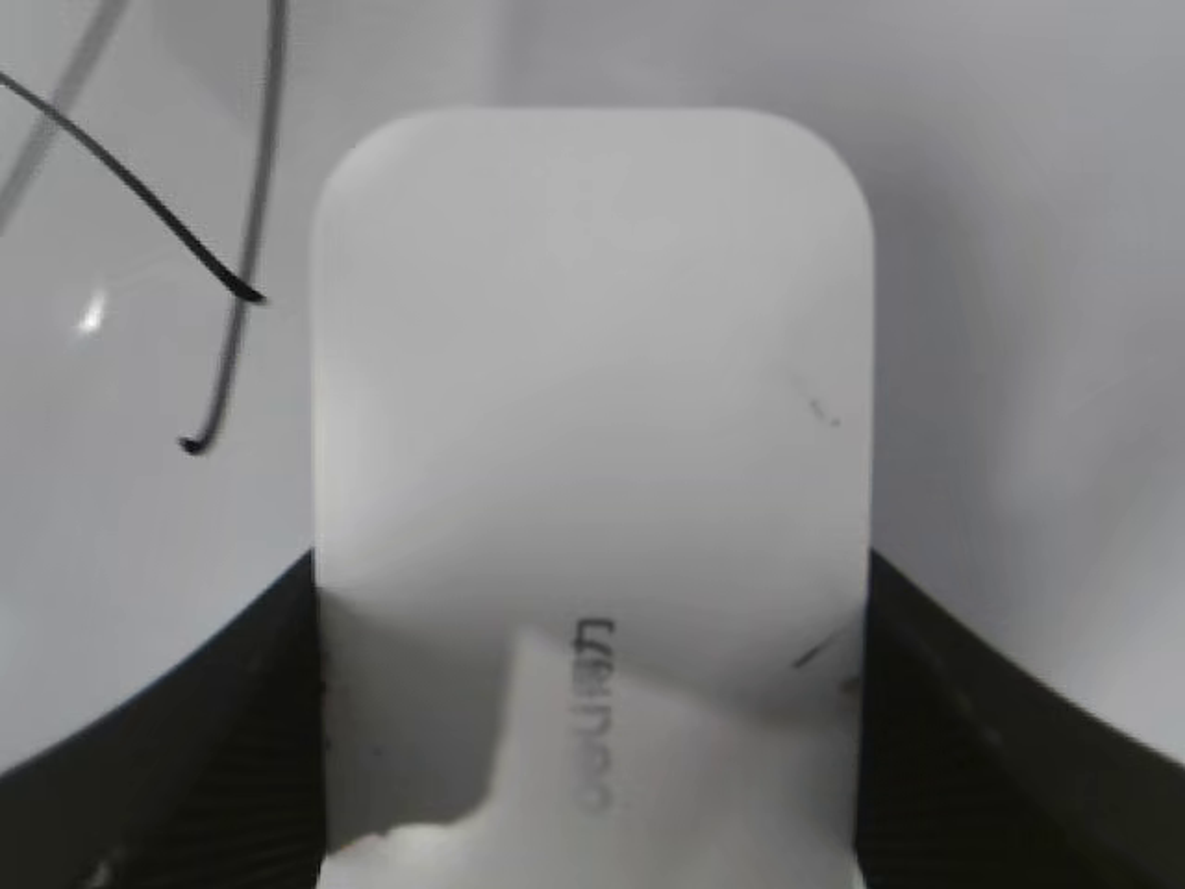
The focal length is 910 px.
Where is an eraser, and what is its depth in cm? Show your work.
Position in the image: (593, 410)
Edge pixels: (315, 499), (869, 499)
Span in the image = 869 − 315 = 554 px
Actual span ≈ 6.0 cm
Distance = focal length × actual span / span in the image = 910 × 6.0 / 554 = 9.9 cm
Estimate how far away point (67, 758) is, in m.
0.071
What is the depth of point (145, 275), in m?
0.177
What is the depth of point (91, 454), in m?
0.185
